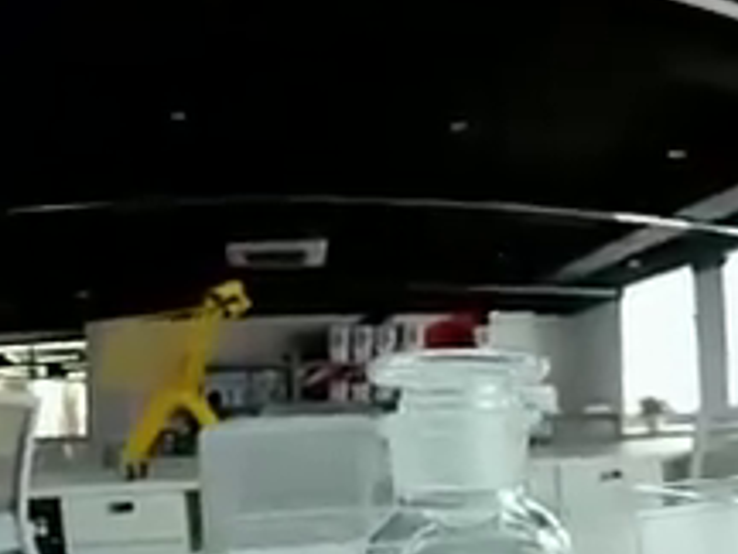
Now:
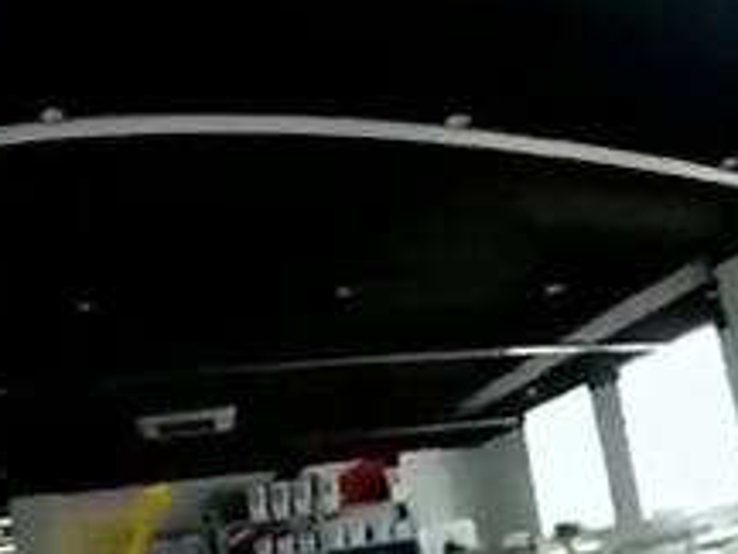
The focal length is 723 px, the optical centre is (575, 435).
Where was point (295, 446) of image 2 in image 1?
[386, 293]
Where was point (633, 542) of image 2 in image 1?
[725, 423]
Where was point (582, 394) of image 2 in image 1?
[685, 276]
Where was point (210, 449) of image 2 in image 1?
[298, 286]
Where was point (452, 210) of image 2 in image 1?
[581, 52]
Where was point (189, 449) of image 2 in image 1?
[277, 283]
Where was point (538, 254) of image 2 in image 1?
[663, 113]
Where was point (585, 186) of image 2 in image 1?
[724, 47]
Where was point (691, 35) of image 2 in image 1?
out of view
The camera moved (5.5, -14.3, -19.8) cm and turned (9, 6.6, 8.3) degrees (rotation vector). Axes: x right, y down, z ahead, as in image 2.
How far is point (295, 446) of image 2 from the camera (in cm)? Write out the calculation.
In image 1: (386, 293)
Lens distortion: too large to triangulate
Estimated depth ~ 522.9 cm
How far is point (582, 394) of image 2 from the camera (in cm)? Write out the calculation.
In image 1: (685, 276)
Lens distortion: small
With the camera's turn undone = (685, 276) rotated by (-9, -6.6, -8.3) degrees = (584, 385)
Parallax in y = 385 - 394 = -9 px, too small to triangulate
Estimated depth ~ 560.7 cm
